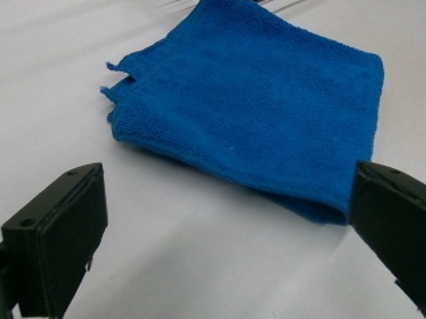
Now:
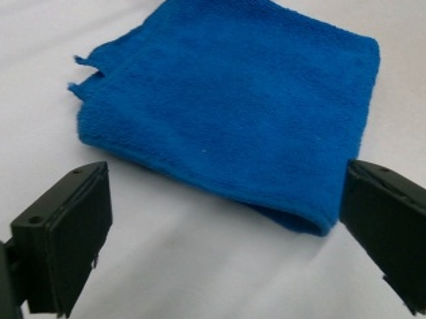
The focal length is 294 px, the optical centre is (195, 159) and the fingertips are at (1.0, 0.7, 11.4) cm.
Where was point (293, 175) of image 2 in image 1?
[316, 169]
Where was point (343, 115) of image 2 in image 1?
[356, 119]
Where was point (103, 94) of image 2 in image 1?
[137, 95]
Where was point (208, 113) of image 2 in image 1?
[232, 116]
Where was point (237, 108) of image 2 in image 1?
[259, 112]
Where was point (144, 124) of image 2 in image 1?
[177, 123]
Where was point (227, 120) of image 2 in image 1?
[250, 122]
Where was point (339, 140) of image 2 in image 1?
[354, 140]
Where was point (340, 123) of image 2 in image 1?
[354, 126]
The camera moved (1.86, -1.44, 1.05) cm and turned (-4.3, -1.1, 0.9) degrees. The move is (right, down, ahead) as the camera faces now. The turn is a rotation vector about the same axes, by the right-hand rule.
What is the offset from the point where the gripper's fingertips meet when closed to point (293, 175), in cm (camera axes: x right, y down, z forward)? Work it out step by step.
Same point in image 1: (316, 169)
Lens distortion: small
Corrected for the turn = (316, 169) rotated by (4.3, 1.1, -0.9) degrees = (323, 145)
Disparity in x = 323 - 293 = 30 px
Pixels from centre = 323 - 195 = 128 px
Depth = (focal length * move right - pixels from centre * move ahead) / disparity = (294 * 1.86 - 128 * 1.05) / 30 = (546.84 - 134.4) / 30 = 412.44 / 30 = 13.7 cm
Right of the camera = (x - centre x) * depth / focal length = (293 - 195) * 13.7 / 294 = 4.6 cm
Down from the camera = (y - centre y) * depth / focal length = (175 - 159) * 13.7 / 294 = 0.7 cm
From the fingertips = (right, down, depth) - fingertips = (4.6, 0.7, 13.7) - (1.0, 0.7, 11.4) = (3.6, 0.0, 2.3) cm
Between the fingers? no
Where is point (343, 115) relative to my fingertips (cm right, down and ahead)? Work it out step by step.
Same point in image 1: (356, 119)
Lens distortion: small
Corrected for the turn = (356, 119) rotated by (4.3, 1.1, -0.9) degrees = (365, 93)
Disparity in x = 365 - 343 = 22 px
Pixels from centre = 365 - 195 = 170 px
Depth = (focal length * move right - pixels from centre * move ahead) / disparity = (294 * 1.86 - 170 * 1.05) / 22 = (546.84 - 178.5) / 22 = 368.34 / 22 = 16.7 cm
Right of the camera = (x - centre x) * depth / focal length = (343 - 195) * 16.7 / 294 = 8.4 cm
Down from the camera = (y - centre y) * depth / focal length = (115 - 159) * 16.7 / 294 = -2.5 cm
From the fingertips = (right, down, depth) - fingertips = (8.4, -2.5, 16.7) - (1.0, 0.7, 11.4) = (7.4, -3.2, 5.3) cm
Between the fingers? no
